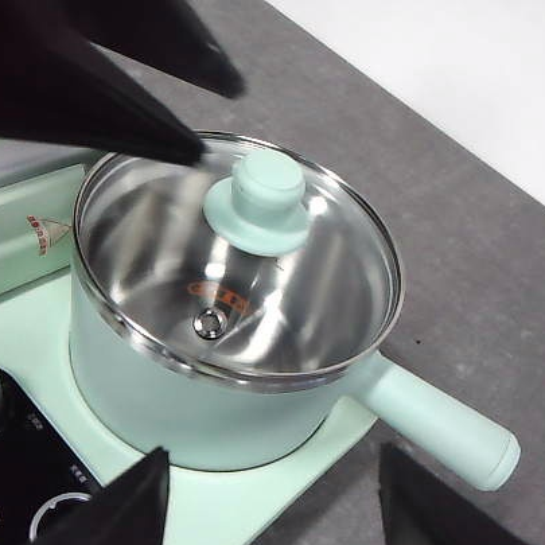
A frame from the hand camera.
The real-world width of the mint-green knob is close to 4.3 centimetres.
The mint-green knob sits 26.0 centimetres from the camera.
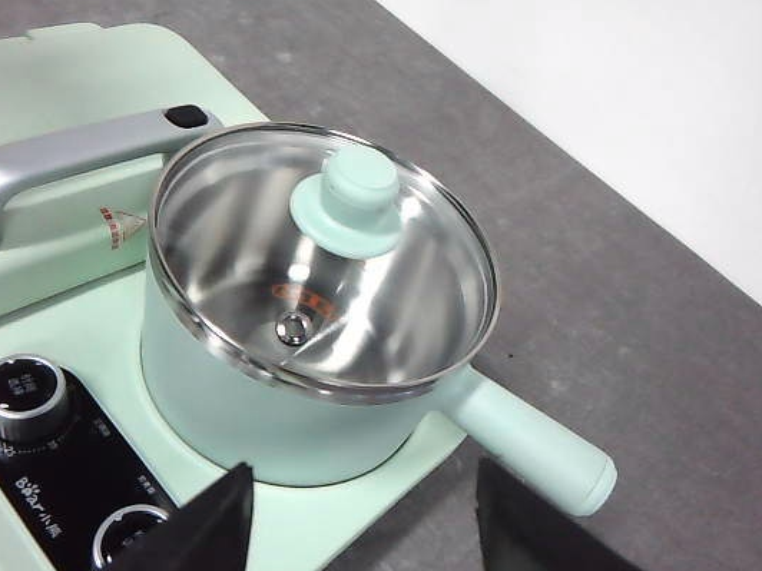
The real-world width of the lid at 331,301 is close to 10.6 centimetres.
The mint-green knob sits 26.0 centimetres from the camera.
